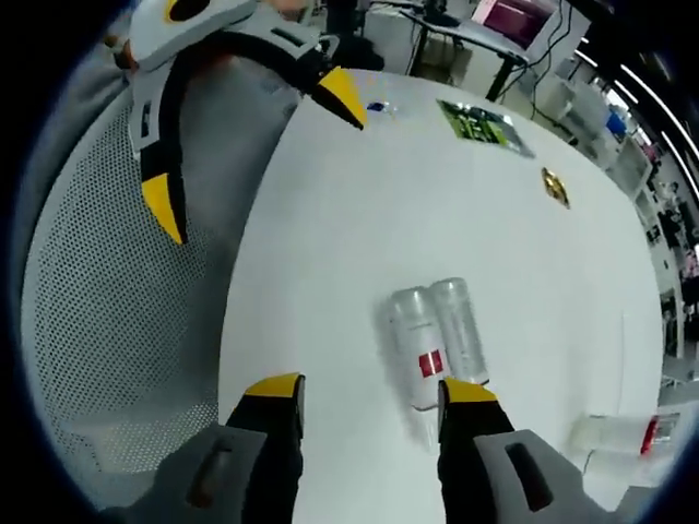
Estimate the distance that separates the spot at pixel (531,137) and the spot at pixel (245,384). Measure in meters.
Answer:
Best guess: 0.569 m.
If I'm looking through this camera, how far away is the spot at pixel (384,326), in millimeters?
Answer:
Roughly 169 mm.
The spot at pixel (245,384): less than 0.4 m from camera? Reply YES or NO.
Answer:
YES.
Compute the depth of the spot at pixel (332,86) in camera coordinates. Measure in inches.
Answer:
The depth is 4.3 in.
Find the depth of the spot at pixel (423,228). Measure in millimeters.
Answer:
200 mm from the camera.
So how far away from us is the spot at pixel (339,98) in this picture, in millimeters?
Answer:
Approximately 115 mm.
